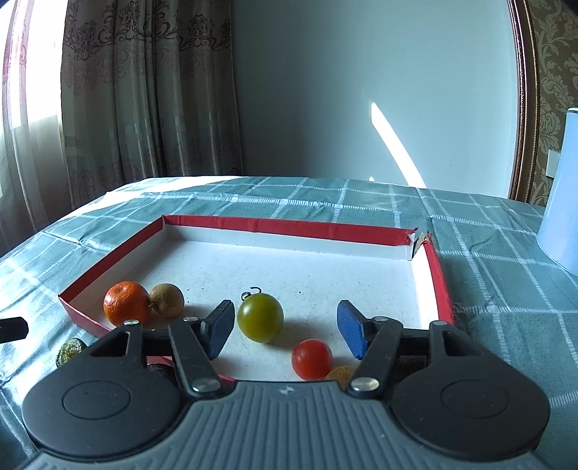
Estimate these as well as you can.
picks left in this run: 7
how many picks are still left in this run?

There are 7 picks left.

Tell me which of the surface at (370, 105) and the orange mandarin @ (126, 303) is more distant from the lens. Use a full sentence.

Measured from the camera, the farther of the surface at (370, 105) and the orange mandarin @ (126, 303) is the surface at (370, 105).

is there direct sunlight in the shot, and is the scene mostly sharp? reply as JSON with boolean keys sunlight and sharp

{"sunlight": true, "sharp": true}

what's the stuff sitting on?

It's on a table covered with a blue-green cloth with pale stripes.

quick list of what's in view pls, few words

shallow box, small round produce-like items, black gripper, curtains

